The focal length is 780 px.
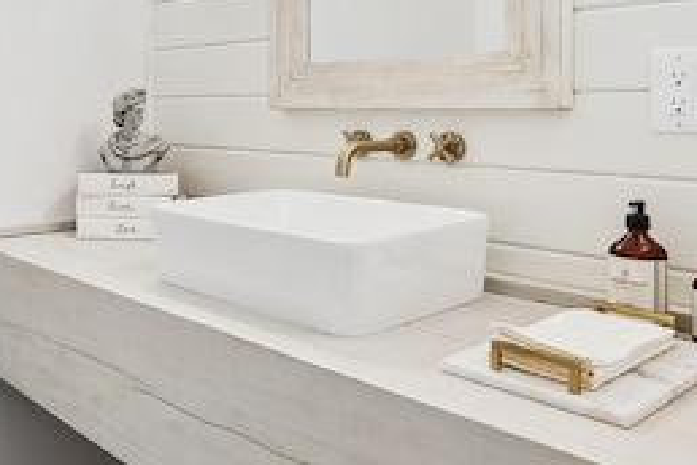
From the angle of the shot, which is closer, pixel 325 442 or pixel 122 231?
pixel 325 442

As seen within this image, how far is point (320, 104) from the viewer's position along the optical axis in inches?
65.4

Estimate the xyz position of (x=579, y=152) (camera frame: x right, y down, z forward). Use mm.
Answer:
(349, -134, 1335)

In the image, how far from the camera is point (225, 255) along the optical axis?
4.06 feet

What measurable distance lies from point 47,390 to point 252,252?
59 centimetres

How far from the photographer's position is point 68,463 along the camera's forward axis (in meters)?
2.00

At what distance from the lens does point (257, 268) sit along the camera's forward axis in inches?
46.7

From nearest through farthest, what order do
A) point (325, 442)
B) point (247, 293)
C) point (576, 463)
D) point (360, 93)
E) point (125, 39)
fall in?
1. point (576, 463)
2. point (325, 442)
3. point (247, 293)
4. point (360, 93)
5. point (125, 39)

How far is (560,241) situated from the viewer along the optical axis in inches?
53.9

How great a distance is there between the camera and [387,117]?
5.18ft

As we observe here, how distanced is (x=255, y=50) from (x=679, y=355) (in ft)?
3.57

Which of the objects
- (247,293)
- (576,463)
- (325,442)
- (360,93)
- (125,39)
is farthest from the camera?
(125,39)

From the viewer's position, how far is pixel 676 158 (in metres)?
1.24

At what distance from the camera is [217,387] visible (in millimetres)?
1124

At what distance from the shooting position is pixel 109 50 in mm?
1956

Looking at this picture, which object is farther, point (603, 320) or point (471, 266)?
point (471, 266)

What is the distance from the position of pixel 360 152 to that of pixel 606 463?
0.83 m

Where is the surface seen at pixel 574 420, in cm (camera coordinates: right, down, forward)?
(22, 18, 89)

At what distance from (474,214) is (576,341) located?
0.39 meters

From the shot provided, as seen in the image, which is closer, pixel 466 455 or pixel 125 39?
pixel 466 455

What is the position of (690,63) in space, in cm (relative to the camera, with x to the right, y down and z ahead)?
(46, -25, 120)

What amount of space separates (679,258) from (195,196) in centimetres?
113

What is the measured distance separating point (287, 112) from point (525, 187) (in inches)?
22.8
